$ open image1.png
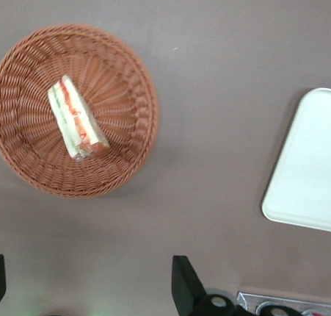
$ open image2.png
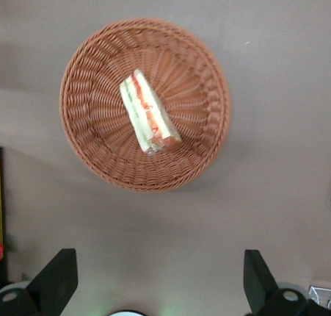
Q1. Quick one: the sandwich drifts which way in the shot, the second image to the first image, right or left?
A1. left

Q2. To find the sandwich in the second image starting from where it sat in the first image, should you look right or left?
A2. right

